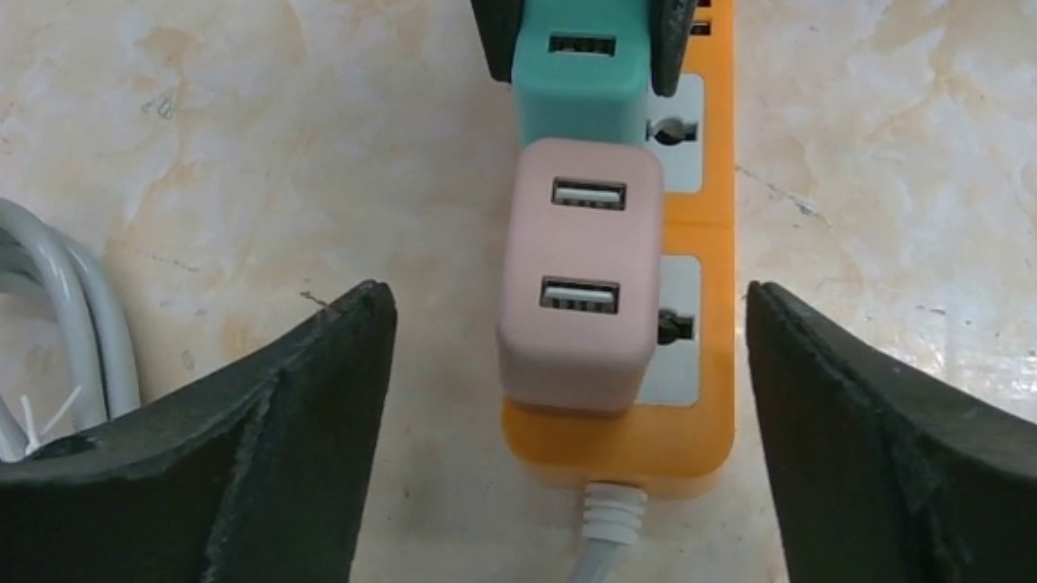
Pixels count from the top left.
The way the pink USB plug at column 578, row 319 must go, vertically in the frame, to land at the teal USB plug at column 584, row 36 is up.
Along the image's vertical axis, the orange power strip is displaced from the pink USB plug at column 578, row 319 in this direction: down.
